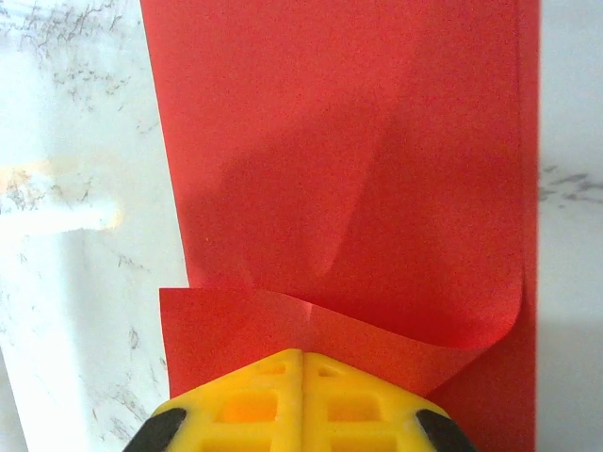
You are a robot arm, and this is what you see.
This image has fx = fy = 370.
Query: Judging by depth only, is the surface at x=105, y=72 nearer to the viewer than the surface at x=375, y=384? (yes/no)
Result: No.
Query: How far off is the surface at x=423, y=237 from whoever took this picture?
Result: 6.6 cm.
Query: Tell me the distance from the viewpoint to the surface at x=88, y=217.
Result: 17.7 cm.
